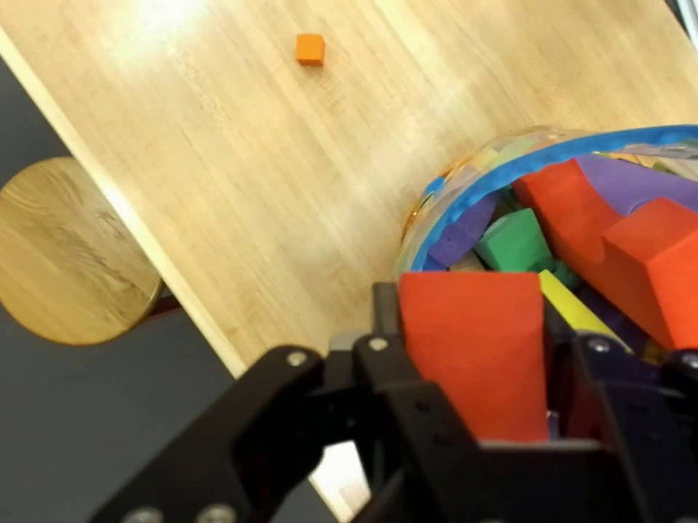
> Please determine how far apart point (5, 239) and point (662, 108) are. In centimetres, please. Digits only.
101.5
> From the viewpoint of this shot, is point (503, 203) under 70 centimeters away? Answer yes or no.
Yes.
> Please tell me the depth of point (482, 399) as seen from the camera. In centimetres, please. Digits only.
13.5
